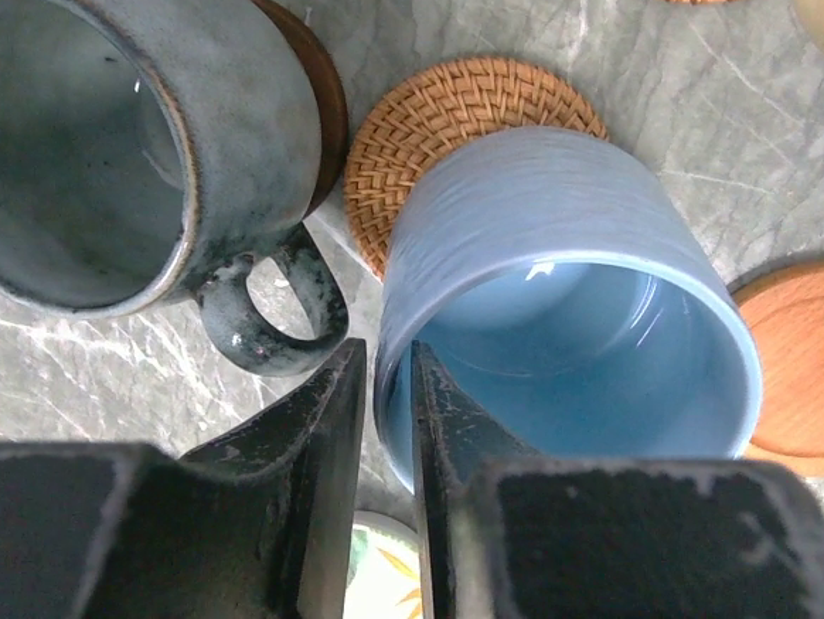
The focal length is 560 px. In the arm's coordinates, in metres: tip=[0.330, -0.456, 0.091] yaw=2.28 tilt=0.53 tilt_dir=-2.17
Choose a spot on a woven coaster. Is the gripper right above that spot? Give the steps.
Woven coaster: pixel (463, 101)
Where the gripper would land: (415, 352)
Gap right in the picture ≈ 0.005 m
Gap up in the picture ≈ 0.061 m
Picture right, in the arm's axes = (cos(yaw), sin(yaw)) = (cos(2.28), sin(2.28)) = (-0.651, 0.759)
Picture up, in the arm's axes = (-sin(yaw), cos(yaw)) = (-0.759, -0.651)
Move = gap right × picture right + gap up × picture up = 0.005 × (-0.651, 0.759) + 0.061 × (-0.759, -0.651) = (-0.050, -0.036) m
Goal = tip + move = (0.330, -0.456) + (-0.050, -0.036) = (0.280, -0.492) m
Distance to move = √((-0.050)² + (-0.036)²) = 0.062 m
Lined up (within 0.02 m)? 0.062 ≥ 0.02, so no
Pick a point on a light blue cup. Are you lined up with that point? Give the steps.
Light blue cup: pixel (545, 336)
Where the gripper would land: (415, 352)
Gap right in the picture ≈ 0.039 m
Gap up in the picture ≈ -0.023 m (as if seen from straight overhead; perspective puts the point's pixel above the landing spot)
Picture right, in the arm's axes = (cos(yaw), sin(yaw)) = (cos(2.28), sin(2.28)) = (-0.651, 0.759)
Picture up, in the arm's axes = (-sin(yaw), cos(yaw)) = (-0.759, -0.651)
Move = gap right × picture right + gap up × picture up = 0.039 × (-0.651, 0.759) + (-0.023) × (-0.759, -0.651) = (-0.008, 0.045) m
Goal = tip + move = (0.330, -0.456) + (-0.008, 0.045) = (0.322, -0.411) m
Distance to move = √((-0.008)² + 0.045²) = 0.046 m
Lined up (within 0.02 m)? 0.046 ≥ 0.02, so no
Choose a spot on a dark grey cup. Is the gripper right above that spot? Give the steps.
Dark grey cup: pixel (139, 123)
Where the gripper would land: (415, 352)
Gap right in the picture ≈ -0.112 m
Gap up in the picture ≈ 0.054 m
Picture right, in the arm's axes = (cos(yaw), sin(yaw)) = (cos(2.28), sin(2.28)) = (-0.651, 0.759)
Picture up, in the arm's axes = (-sin(yaw), cos(yaw)) = (-0.759, -0.651)
Move = gap right × picture right + gap up × picture up = -0.112 × (-0.651, 0.759) + 0.054 × (-0.759, -0.651) = (0.032, -0.120) m
Goal = tip + move = (0.330, -0.456) + (0.032, -0.120) = (0.362, -0.576) m
Distance to move = √(0.032² + (-0.120)²) = 0.124 m
Lined up (within 0.02 m)? 0.124 ≥ 0.02, so no
